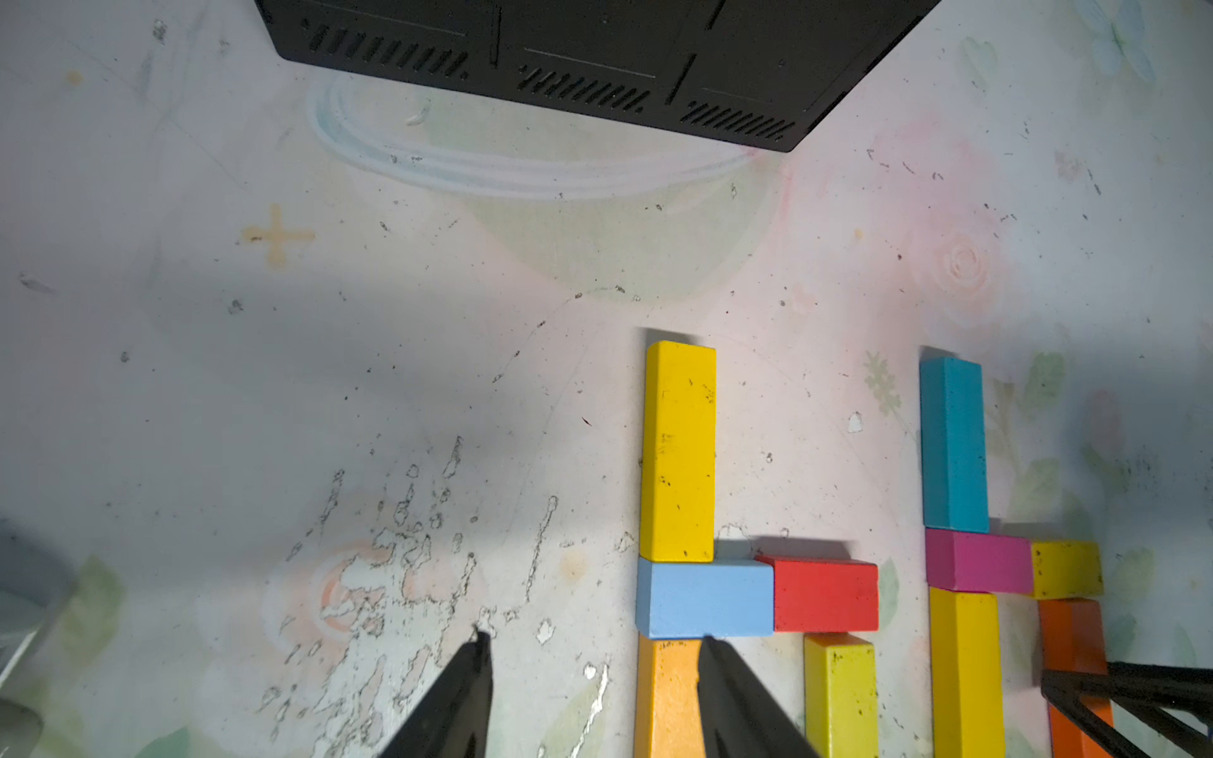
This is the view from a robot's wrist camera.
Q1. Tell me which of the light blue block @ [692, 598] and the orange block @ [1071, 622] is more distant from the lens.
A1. The orange block

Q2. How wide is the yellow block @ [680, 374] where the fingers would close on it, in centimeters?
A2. ~3.2 centimeters

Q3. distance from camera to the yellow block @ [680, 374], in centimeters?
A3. ~19.1 centimeters

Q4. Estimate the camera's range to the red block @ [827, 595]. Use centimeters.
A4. ~19.9 centimeters

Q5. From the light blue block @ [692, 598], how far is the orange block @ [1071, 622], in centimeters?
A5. ~24.0 centimeters

